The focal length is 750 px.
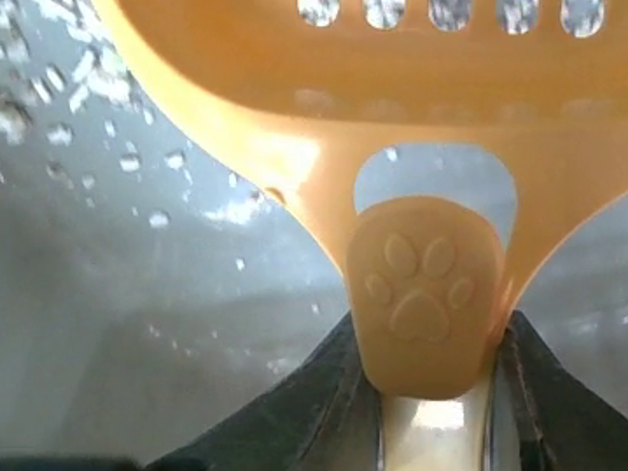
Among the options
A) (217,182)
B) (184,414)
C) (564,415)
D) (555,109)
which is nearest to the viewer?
(564,415)

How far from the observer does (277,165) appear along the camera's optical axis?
0.375 feet

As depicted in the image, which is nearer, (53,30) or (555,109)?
(555,109)

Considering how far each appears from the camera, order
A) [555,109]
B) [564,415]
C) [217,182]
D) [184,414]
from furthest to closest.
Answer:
1. [184,414]
2. [217,182]
3. [555,109]
4. [564,415]

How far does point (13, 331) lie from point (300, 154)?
0.415ft

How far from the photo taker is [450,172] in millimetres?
111

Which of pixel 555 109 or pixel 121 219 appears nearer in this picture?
pixel 555 109

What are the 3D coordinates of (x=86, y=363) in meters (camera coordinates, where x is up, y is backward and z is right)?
(-0.037, -0.232, -0.065)

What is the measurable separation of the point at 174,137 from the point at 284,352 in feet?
0.324

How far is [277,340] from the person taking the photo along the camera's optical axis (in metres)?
0.258

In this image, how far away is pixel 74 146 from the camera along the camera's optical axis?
196mm

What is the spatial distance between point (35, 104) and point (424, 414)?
4.78 inches

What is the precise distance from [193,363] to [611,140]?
7.30 inches

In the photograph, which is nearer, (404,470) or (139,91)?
(404,470)

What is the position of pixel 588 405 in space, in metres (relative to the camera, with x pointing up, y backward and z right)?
(-0.021, -0.089, 0.034)

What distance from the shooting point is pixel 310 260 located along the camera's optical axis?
0.226m

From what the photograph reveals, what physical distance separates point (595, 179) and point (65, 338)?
16.6 cm

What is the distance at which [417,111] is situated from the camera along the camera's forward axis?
111mm

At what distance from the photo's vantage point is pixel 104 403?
0.239 metres

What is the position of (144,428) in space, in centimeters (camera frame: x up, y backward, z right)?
(-6.2, -25.2, -5.3)

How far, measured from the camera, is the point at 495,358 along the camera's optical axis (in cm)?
11.5

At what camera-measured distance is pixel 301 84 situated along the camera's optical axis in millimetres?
116

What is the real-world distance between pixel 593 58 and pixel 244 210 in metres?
0.119
